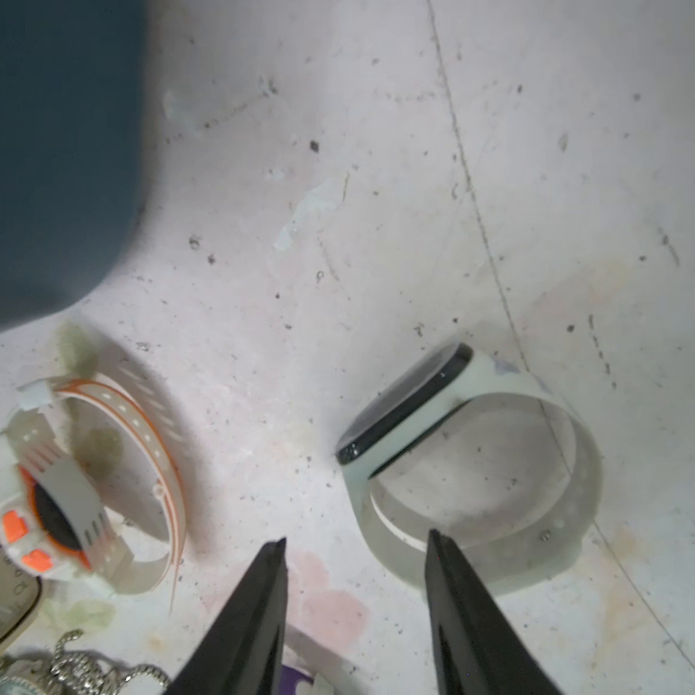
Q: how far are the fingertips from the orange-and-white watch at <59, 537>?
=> 8.2 cm
